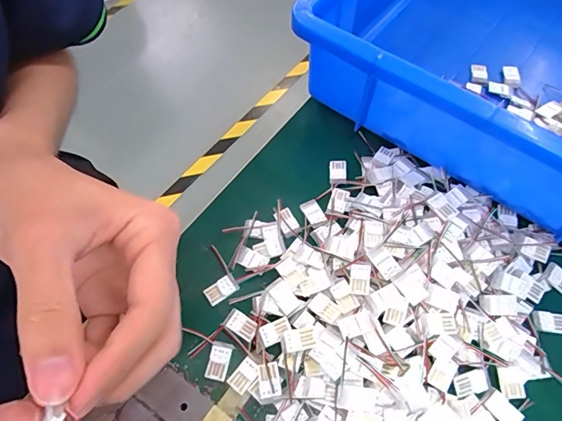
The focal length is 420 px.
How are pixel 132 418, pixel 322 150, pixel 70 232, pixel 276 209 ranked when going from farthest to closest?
pixel 322 150
pixel 276 209
pixel 132 418
pixel 70 232

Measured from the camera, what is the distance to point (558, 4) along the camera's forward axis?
0.400 meters

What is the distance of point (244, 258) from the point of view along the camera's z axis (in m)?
0.265

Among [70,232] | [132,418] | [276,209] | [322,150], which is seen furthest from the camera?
[322,150]

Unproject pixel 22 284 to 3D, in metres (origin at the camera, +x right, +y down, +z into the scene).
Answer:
(-0.094, 0.027, 0.152)

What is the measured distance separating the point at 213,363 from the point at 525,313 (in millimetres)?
183

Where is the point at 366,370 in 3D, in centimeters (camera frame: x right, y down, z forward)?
(4.5, 8.4, 22.1)

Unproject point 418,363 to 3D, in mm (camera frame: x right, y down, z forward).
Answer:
(75, 83, 229)

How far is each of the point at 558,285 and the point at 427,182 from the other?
0.329 feet

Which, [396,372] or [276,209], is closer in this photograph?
[396,372]

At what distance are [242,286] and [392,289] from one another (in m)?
0.089

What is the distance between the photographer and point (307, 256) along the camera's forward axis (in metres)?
0.260

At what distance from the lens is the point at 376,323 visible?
9.35 inches

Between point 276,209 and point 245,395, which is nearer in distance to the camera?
point 245,395

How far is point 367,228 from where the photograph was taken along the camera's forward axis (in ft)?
0.847

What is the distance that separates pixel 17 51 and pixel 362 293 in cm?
28.2

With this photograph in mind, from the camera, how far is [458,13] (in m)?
0.388

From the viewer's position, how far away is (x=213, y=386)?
231 millimetres

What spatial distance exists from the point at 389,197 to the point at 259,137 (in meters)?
1.066

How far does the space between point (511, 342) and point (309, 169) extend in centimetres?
16.5

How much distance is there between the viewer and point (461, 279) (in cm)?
24.5

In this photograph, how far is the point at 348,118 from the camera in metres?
0.318

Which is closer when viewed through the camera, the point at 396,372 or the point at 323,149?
the point at 396,372
